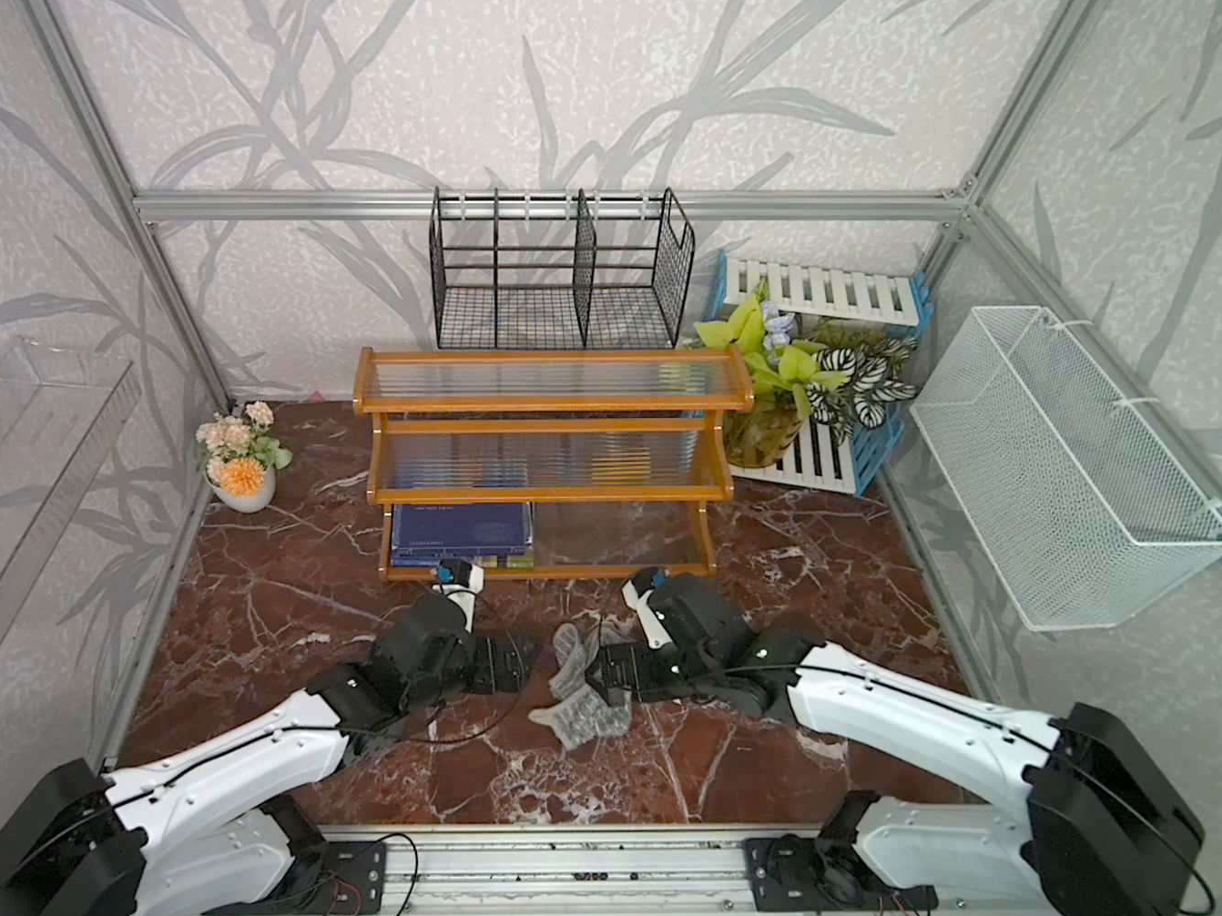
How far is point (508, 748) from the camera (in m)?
0.845
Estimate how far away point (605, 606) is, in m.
0.973
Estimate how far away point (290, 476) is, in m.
1.118
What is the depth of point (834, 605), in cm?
97.4
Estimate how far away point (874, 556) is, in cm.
102.5
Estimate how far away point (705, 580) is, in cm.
66.0
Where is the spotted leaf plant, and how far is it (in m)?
(874, 382), 0.899 m
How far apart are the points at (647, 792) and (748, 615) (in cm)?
29.2
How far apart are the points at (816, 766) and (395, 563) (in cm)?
61.5
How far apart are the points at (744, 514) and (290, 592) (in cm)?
71.4
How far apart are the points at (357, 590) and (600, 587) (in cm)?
35.8
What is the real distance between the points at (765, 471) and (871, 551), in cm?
19.8
